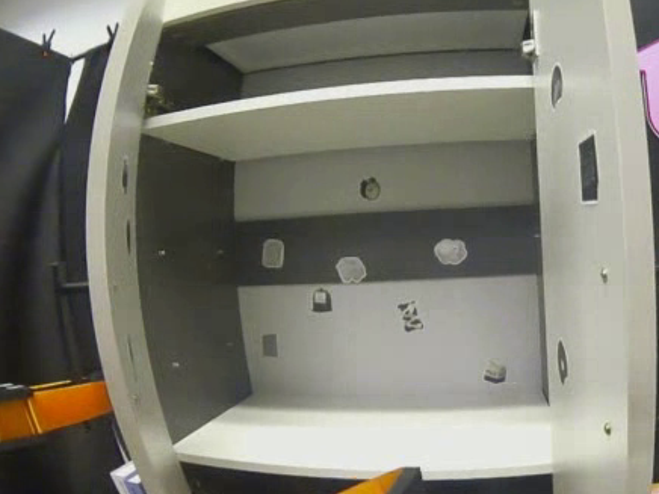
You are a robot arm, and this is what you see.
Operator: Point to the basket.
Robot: basket not found
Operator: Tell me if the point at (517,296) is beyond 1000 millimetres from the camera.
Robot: no
